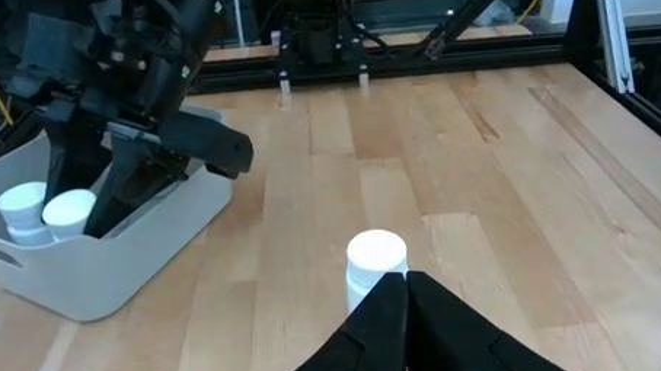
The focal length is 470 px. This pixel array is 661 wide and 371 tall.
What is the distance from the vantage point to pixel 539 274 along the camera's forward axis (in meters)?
0.343

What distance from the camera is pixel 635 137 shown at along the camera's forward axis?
492 mm

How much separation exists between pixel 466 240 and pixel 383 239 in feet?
0.404

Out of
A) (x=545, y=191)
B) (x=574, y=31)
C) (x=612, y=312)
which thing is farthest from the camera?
(x=574, y=31)

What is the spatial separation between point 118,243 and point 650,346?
0.356 metres

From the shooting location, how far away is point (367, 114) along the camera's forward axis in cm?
57.5

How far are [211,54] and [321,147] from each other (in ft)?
1.129

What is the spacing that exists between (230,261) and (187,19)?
7.15 inches

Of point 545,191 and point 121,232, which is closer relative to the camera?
point 121,232

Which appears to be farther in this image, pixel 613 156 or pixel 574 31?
pixel 574 31

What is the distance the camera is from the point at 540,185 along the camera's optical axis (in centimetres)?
43.4

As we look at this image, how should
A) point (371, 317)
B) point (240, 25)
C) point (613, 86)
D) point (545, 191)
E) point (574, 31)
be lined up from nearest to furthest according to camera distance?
point (371, 317)
point (545, 191)
point (613, 86)
point (574, 31)
point (240, 25)

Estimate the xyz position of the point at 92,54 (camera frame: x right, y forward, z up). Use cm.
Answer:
(-15.5, 31.7, 8.5)

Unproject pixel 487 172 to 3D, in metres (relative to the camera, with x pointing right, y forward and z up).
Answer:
(0.153, 0.458, 0.012)

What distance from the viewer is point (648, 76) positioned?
2.194 ft

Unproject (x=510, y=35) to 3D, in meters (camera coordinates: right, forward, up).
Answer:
(0.268, 0.706, 0.223)

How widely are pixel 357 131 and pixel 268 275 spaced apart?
0.770 ft

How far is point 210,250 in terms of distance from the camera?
1.284 ft

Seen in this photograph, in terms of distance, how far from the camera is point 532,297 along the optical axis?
32.5 centimetres

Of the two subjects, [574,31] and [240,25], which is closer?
[574,31]

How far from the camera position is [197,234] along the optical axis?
408mm

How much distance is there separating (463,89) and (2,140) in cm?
54.5

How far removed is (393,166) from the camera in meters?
0.477
